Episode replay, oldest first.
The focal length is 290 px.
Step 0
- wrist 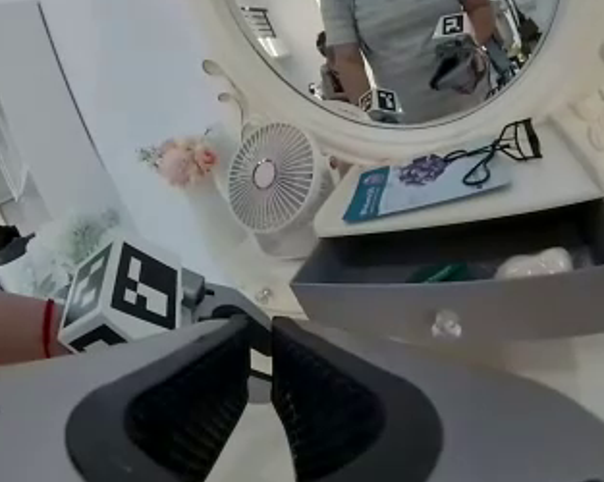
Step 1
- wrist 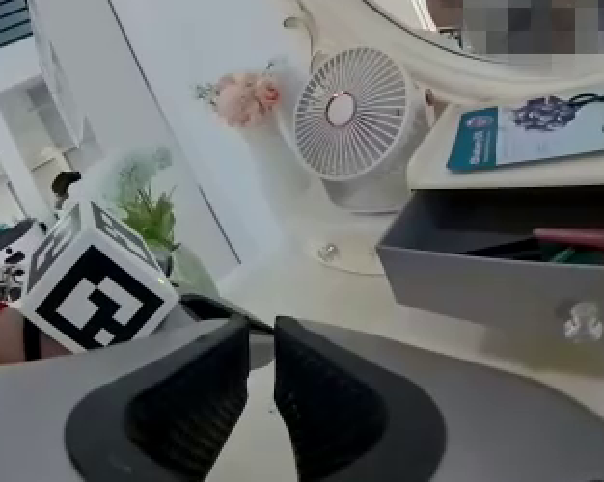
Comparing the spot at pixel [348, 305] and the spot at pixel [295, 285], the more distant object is the spot at pixel [295, 285].
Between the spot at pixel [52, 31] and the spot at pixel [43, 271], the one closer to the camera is the spot at pixel [43, 271].
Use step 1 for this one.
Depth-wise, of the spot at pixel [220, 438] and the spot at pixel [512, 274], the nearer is the spot at pixel [220, 438].
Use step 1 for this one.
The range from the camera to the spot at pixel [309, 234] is 44.1 centimeters.
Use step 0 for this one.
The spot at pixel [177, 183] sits 50.1 centimeters from the camera.
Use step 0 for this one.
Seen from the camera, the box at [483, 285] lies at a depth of 16.9 centimeters.
